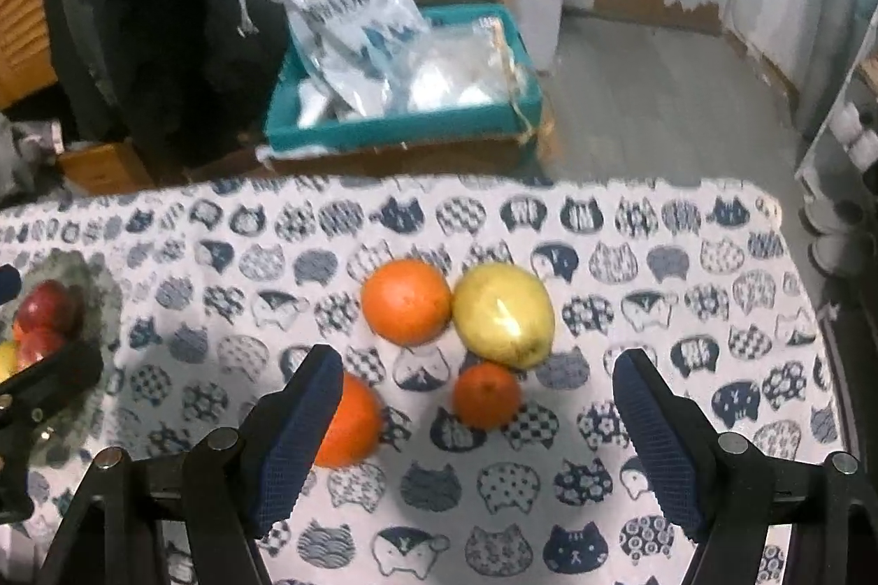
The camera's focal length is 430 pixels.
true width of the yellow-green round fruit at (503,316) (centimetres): 6.8
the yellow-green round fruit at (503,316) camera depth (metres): 0.267
